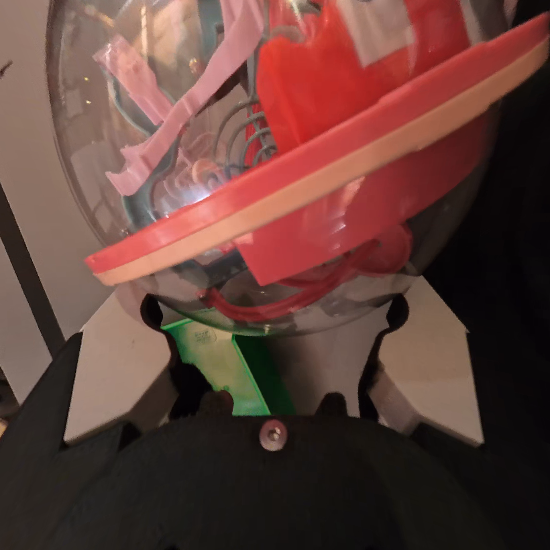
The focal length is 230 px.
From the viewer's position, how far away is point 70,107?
6.4cm

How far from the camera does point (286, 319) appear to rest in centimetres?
8.0

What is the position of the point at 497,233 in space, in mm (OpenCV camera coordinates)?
(228, -42, 236)

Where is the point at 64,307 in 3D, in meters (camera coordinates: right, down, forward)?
(-0.364, 0.057, 0.399)

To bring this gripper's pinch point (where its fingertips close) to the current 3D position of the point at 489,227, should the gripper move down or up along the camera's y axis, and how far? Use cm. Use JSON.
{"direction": "up", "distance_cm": 3.5}

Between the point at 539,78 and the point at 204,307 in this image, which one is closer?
the point at 204,307

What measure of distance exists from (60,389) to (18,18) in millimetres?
534

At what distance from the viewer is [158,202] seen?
63 mm

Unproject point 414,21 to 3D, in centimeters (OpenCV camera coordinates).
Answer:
(2.9, -5.3, 4.8)

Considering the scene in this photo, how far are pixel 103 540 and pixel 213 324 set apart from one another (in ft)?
0.184

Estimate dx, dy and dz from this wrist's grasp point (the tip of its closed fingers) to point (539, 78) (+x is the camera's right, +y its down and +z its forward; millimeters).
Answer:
(244, -165, 61)

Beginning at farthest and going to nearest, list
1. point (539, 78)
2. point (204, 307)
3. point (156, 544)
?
point (539, 78), point (204, 307), point (156, 544)

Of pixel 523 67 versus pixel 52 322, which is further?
pixel 52 322

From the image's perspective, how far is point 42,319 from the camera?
0.413 metres

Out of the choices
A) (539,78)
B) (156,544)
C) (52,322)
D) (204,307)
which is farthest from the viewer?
(52,322)

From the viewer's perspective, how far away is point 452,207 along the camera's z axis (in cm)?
7.0

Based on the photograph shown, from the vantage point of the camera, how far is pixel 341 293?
0.246 ft

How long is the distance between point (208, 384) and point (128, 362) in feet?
1.024

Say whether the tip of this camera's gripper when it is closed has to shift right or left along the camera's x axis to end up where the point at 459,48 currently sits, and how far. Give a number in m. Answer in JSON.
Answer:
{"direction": "right", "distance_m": 0.039}

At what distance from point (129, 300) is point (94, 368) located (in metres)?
0.031

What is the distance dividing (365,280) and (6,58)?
0.568 m

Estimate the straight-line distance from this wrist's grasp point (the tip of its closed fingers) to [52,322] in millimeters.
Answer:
483

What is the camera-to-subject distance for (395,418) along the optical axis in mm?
62

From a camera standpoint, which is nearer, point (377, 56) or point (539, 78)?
point (377, 56)

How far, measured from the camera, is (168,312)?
362 millimetres

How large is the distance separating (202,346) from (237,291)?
329 millimetres

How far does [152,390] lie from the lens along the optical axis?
6.2cm
